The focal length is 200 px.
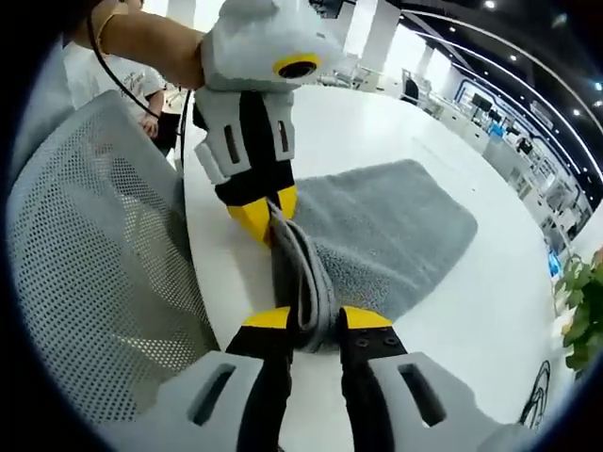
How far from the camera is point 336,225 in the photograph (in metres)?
0.20

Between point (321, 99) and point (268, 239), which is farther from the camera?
point (321, 99)

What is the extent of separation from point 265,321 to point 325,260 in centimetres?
9.0

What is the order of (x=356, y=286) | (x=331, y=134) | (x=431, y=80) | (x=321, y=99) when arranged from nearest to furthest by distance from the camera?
(x=356, y=286), (x=331, y=134), (x=321, y=99), (x=431, y=80)

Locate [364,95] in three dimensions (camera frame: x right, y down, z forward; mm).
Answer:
(233, -554, 737)

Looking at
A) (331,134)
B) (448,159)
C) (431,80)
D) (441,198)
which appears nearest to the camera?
(441,198)

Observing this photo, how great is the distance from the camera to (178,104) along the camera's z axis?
2.00 meters

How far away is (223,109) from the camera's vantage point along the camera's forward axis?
0.10 meters

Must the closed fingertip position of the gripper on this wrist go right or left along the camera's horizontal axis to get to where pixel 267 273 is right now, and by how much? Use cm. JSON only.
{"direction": "left", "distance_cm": 5.2}

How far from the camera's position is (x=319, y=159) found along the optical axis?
30.4 centimetres

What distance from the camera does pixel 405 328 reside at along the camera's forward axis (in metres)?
0.16

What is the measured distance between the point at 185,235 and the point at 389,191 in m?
0.27

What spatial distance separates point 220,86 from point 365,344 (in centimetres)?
15.4

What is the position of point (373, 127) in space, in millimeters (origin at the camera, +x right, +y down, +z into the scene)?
(161, -240, 460)

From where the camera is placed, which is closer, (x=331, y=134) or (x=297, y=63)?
(x=297, y=63)

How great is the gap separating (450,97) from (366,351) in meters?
7.88

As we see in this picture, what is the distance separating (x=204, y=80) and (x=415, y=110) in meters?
1.12

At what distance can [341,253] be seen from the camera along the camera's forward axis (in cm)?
17.7

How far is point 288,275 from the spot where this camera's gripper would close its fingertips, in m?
0.04

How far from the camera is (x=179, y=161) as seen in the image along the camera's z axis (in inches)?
10.78

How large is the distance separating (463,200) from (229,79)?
0.46 meters

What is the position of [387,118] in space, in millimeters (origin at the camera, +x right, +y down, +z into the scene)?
(253, -340, 567)

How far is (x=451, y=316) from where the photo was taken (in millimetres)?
172

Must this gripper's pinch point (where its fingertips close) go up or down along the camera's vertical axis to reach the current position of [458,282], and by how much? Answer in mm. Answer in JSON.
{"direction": "down", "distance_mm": 28}

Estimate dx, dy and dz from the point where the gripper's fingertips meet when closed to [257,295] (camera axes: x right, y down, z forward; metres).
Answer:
(-0.058, 0.010, 0.032)

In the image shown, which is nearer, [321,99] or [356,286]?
[356,286]

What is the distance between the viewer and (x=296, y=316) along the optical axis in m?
0.11
